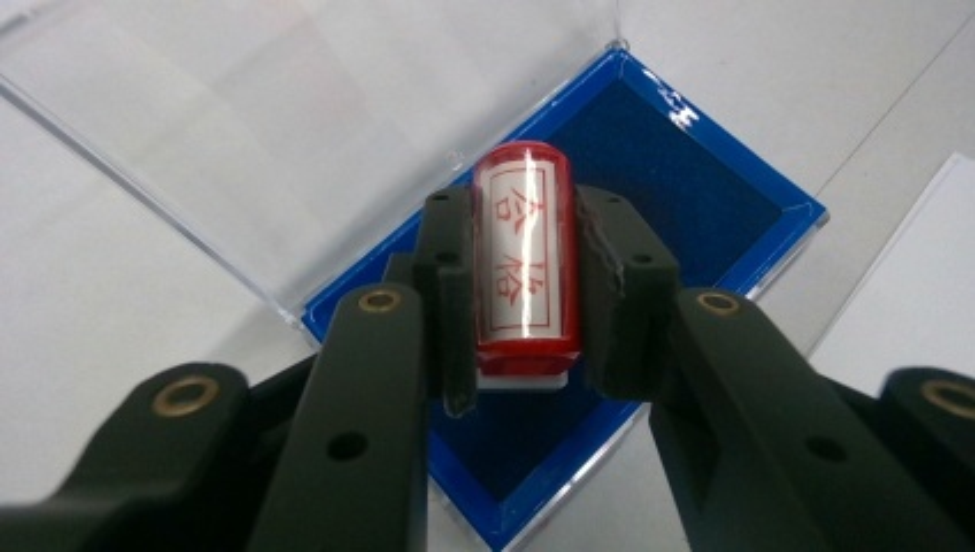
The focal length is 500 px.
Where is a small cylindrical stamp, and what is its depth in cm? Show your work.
Pixel: (523, 178)
Edge pixels: (522, 143), (529, 375)
Span in pixels = sqrt((529 - 522)^2 + (375 - 143)^2) = 232 px
Physical span: about 4.9 cm
Depth = focal length * physical span / span in pixels = 500 * 4.9 / 232 = 10.6 cm
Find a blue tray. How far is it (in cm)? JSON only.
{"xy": [730, 212], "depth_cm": 14.6}
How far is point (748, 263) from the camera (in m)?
0.141
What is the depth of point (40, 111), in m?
0.182
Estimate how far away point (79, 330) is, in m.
0.156
